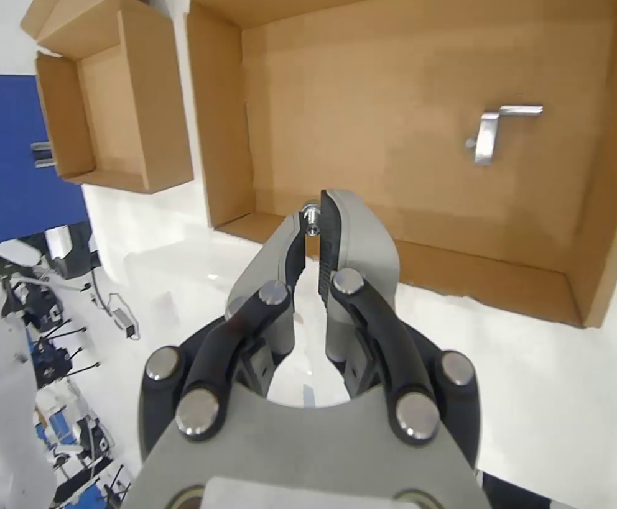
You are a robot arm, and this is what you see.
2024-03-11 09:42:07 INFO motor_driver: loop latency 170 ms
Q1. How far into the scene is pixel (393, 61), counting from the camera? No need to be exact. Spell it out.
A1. twenty-two centimetres

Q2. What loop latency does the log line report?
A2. 170 ms

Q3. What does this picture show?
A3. A grey and black robotic gripper holds a small metal part over a white surface, near two open cardboard boxes, the larger of which has a bent metal piece inside.

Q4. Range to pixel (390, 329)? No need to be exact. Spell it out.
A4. eight centimetres

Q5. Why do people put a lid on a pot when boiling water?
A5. The lid keeps heat in, so the water boils faster.

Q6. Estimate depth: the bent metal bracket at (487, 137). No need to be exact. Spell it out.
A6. nineteen centimetres

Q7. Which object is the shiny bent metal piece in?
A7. the larger cardboard box

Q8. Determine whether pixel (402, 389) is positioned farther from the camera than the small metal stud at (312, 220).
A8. nope

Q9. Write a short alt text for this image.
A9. A two-fingered gripper works beside open cardboard boxes on a white surface.

